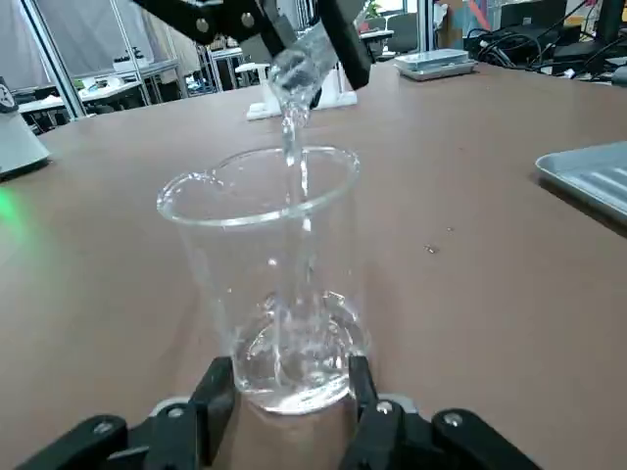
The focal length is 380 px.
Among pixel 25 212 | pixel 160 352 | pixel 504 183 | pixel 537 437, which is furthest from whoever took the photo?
pixel 25 212

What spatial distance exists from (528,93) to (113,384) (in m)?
0.679

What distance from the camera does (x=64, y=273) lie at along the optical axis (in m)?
0.312

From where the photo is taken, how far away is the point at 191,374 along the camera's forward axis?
195mm

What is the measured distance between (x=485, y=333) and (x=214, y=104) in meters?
1.003

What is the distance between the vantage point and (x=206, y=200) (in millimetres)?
158

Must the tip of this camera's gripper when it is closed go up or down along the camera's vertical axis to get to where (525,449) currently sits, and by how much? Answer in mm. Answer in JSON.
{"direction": "down", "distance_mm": 24}

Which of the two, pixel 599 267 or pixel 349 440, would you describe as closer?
pixel 349 440

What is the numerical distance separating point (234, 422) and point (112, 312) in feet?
0.449

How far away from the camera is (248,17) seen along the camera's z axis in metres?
0.219

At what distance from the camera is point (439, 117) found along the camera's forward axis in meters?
0.557

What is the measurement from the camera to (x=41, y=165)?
69.8cm

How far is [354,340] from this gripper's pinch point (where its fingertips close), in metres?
0.045

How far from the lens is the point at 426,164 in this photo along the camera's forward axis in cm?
40.1

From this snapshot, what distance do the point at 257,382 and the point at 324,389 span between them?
3.2cm

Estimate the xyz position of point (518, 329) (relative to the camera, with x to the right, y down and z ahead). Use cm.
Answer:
(10.2, 4.6, 18.8)

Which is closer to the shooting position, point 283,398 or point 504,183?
point 283,398

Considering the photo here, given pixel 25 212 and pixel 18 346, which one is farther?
pixel 25 212

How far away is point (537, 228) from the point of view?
0.264 m

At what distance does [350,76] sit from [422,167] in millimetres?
205

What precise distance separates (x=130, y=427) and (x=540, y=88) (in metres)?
0.724

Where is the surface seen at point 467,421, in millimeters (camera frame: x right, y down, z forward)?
(40, 48, 98)

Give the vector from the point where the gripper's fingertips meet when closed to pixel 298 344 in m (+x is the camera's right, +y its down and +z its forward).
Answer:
(0.001, -0.005, 0.020)

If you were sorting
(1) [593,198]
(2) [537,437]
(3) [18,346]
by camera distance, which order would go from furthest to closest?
(1) [593,198], (3) [18,346], (2) [537,437]

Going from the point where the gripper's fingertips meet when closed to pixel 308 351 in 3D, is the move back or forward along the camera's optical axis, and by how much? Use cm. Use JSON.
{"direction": "forward", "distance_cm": 1.9}

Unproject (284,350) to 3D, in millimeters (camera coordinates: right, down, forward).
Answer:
(-14, 53, 176)

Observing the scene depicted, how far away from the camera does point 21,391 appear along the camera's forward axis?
20.3cm
